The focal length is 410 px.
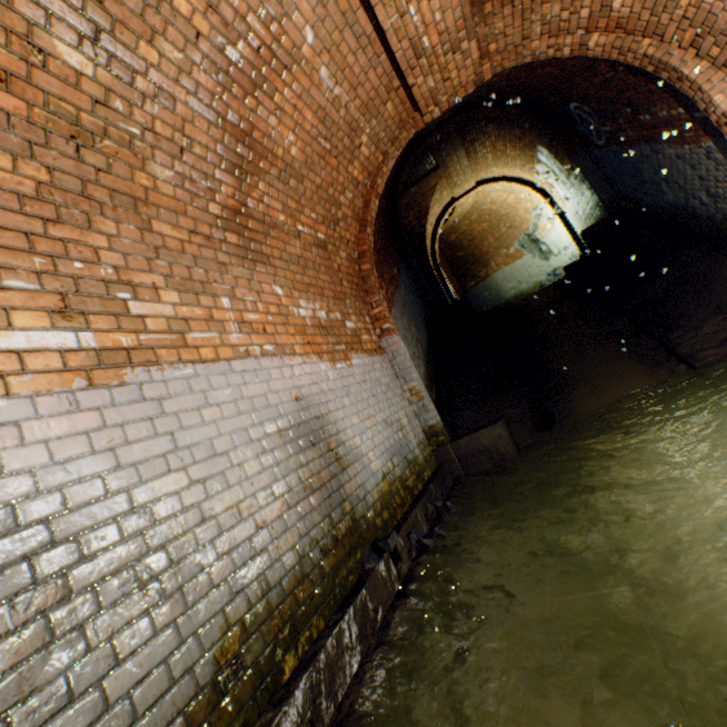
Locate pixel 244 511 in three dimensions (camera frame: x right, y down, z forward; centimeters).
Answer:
(-64, 79, 223)

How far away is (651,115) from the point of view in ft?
18.8

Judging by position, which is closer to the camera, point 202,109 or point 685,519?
point 202,109

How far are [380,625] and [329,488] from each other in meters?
0.89

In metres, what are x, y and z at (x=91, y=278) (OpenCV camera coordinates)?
(-1.33, -0.42, 1.97)

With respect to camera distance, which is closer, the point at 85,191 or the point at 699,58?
the point at 85,191

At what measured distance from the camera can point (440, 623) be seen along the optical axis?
8.50 ft

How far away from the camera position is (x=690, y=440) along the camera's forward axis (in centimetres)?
433

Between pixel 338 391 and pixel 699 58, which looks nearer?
pixel 338 391

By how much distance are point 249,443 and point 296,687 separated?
3.93 ft

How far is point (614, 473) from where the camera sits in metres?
4.45

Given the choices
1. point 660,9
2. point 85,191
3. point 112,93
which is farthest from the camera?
point 660,9

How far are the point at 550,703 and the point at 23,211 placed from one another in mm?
3205

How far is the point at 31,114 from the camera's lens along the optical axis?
72.9 inches

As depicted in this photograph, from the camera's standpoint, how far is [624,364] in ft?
19.2

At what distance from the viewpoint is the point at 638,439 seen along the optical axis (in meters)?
4.75

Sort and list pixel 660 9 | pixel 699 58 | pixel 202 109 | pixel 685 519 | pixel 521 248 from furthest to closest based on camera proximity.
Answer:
pixel 521 248, pixel 699 58, pixel 660 9, pixel 685 519, pixel 202 109

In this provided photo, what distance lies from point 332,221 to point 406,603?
392 centimetres

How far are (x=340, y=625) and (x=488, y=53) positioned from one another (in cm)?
587

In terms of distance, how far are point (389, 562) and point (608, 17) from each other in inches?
223

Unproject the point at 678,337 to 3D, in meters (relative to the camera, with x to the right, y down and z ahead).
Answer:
(4.11, -0.35, 5.50)

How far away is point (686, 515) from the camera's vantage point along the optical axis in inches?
123

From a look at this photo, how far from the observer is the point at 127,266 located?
2187 mm
